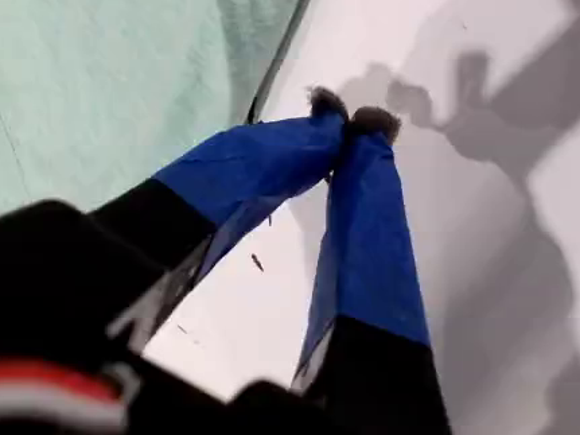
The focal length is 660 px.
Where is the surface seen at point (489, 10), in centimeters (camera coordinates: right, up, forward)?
(5.3, 5.6, 17.2)

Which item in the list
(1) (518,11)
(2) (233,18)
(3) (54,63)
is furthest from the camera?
(3) (54,63)

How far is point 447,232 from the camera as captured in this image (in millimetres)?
191

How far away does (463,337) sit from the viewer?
0.194 meters

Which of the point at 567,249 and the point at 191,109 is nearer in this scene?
the point at 567,249

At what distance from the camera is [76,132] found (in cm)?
28.4

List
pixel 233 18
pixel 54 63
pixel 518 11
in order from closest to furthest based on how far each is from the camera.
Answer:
pixel 518 11, pixel 233 18, pixel 54 63

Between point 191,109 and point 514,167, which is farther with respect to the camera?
point 191,109

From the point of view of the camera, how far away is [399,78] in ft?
0.629

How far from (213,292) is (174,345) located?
0.109 feet

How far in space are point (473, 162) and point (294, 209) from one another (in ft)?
0.218

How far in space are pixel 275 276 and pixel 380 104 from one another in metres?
0.074

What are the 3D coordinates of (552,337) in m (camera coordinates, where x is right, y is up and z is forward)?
(0.072, -0.033, 0.178)

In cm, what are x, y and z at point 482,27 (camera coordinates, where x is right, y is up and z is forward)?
(5.2, 5.2, 17.4)

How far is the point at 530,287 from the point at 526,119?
46mm

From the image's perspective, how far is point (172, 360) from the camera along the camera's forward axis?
274mm

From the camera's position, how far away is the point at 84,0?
0.872ft

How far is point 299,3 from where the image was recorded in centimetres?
20.8

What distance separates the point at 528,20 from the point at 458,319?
0.087m

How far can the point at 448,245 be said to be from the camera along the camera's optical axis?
0.192 meters

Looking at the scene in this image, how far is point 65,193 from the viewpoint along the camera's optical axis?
29.5 cm
